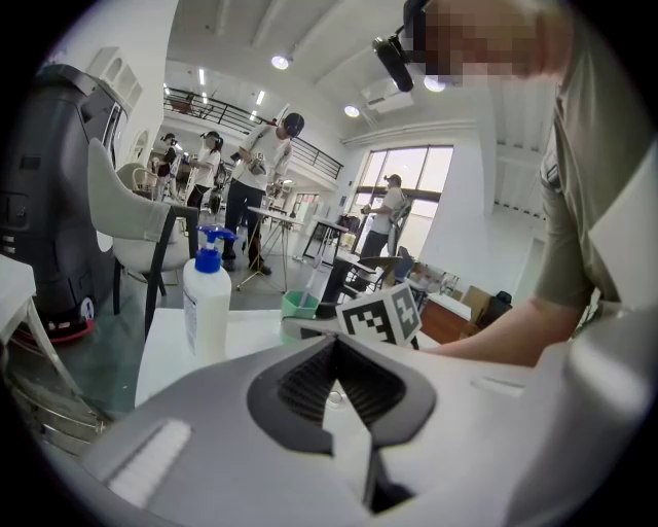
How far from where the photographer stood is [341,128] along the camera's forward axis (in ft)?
17.35

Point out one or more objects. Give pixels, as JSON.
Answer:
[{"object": "cup", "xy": [302, 305]}]

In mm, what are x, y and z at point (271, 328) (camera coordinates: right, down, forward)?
(-127, 141, 298)

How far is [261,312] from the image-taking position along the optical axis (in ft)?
1.05

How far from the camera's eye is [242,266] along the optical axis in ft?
5.15

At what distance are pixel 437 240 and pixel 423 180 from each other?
2.02m

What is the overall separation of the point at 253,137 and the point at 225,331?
1.56 meters

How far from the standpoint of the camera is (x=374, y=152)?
5.46 metres

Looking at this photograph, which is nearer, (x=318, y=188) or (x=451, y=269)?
(x=451, y=269)

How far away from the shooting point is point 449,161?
3.30 metres

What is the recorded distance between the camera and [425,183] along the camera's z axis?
12.704 ft

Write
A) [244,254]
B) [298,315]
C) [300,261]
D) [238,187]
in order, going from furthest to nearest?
[300,261], [244,254], [238,187], [298,315]

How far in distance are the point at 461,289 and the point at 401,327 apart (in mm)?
3788

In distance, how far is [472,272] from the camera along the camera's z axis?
2630mm

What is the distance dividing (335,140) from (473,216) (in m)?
5.78

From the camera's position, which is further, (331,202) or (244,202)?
(331,202)

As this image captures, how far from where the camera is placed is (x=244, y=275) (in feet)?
4.65

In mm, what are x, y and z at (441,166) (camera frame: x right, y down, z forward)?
(3126, -2746, 3492)
